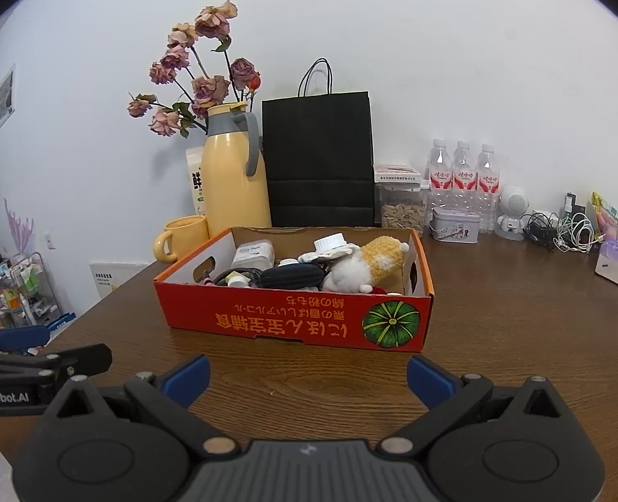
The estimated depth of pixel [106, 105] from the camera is eight hundred fifty-one millimetres.
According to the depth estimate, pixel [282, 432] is two hundred seventeen millimetres from the camera.
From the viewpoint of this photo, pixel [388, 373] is two hundred seventy-four millimetres away.
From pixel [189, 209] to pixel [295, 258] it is five hundred fifty millimetres.
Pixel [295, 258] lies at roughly five hundred thirty-two millimetres from the camera.
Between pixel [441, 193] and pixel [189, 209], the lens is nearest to pixel [441, 193].
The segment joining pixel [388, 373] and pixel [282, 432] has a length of one hundred twenty millimetres.
